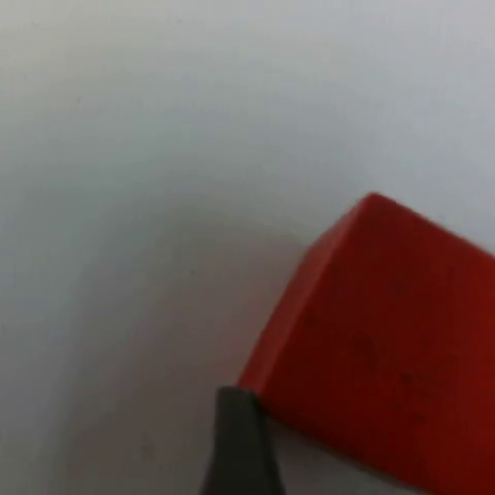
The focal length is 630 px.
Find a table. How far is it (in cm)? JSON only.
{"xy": [41, 206], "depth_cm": 17.3}
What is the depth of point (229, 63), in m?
0.182
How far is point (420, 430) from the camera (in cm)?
11.2
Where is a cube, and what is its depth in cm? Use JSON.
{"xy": [382, 330], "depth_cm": 11.6}
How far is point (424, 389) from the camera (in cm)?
11.3
